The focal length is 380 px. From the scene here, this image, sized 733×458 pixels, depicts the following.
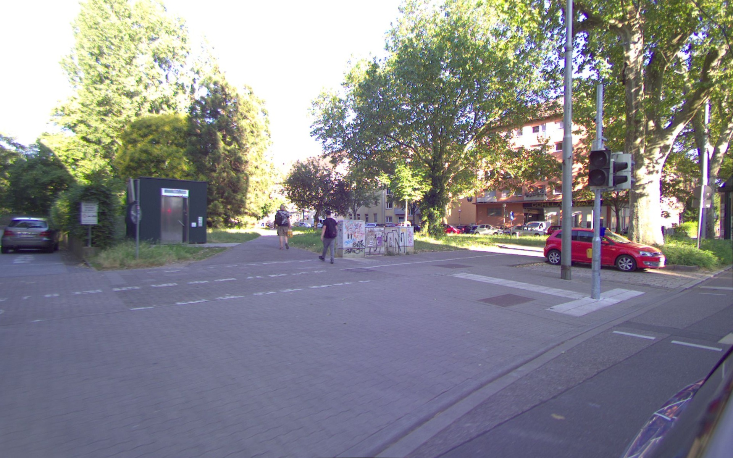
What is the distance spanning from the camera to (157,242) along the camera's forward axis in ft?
47.3

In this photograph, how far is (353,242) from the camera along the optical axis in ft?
49.9

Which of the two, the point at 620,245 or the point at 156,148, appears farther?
the point at 156,148

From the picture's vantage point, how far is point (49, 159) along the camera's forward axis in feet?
194

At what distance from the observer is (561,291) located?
865 cm

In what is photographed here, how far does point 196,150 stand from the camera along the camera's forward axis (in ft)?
110

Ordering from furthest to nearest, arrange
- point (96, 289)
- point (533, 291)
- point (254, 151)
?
point (254, 151), point (533, 291), point (96, 289)

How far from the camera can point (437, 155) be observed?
3422 cm

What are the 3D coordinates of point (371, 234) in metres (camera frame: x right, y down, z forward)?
(0.40, 0.42, 15.81)

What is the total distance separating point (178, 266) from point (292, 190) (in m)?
38.5

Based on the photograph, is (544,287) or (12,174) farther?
(12,174)

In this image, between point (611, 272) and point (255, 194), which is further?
point (255, 194)

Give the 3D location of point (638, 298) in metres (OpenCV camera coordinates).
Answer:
(5.96, 1.53, 8.16)

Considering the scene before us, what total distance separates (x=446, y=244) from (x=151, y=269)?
49.1ft

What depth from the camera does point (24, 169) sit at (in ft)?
185

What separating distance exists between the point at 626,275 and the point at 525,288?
17.0 ft

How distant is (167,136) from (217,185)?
5873mm

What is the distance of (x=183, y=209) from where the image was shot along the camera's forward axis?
56.2ft

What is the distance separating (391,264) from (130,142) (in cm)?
3262

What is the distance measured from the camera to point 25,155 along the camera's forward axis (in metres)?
55.2

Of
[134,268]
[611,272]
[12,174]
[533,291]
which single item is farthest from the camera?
[12,174]

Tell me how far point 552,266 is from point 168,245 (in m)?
14.0

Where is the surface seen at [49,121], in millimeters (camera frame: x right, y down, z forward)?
(-48834, -15575, 59300)
